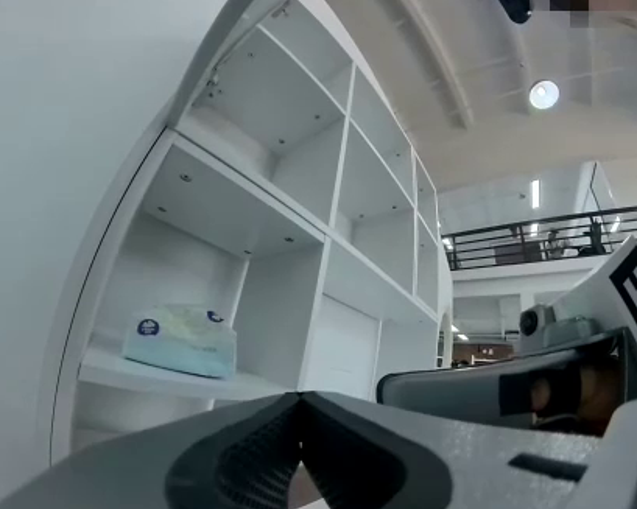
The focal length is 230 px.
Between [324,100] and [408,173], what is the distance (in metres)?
0.502

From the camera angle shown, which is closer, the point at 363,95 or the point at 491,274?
the point at 363,95

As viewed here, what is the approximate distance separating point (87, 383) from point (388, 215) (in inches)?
37.30

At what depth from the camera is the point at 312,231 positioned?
14.57 inches

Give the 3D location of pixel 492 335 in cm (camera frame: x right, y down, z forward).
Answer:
(403.9, 175.3, 461.0)

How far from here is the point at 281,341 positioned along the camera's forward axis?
1.171 ft

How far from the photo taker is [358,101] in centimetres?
76.8

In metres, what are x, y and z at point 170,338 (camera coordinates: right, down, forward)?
(-0.167, 0.094, 0.225)

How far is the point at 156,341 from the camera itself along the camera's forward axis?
215 millimetres

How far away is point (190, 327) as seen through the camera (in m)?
0.245

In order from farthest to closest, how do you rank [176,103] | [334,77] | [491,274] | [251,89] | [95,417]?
1. [491,274]
2. [334,77]
3. [251,89]
4. [95,417]
5. [176,103]

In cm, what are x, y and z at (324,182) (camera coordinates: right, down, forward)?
(1.3, -14.3, 46.5)

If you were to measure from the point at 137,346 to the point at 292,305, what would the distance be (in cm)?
23.3

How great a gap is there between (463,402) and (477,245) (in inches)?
196.01

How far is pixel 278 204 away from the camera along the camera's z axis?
322mm

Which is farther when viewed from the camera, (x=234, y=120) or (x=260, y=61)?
(x=234, y=120)

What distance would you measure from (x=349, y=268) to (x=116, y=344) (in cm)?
45.1

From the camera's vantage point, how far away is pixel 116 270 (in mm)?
330

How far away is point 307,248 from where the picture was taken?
0.410 metres

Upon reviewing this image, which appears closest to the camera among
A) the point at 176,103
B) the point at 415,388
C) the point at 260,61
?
the point at 415,388

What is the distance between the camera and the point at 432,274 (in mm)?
950

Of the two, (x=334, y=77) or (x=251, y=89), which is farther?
(x=334, y=77)

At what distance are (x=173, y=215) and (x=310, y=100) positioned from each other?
39.0cm
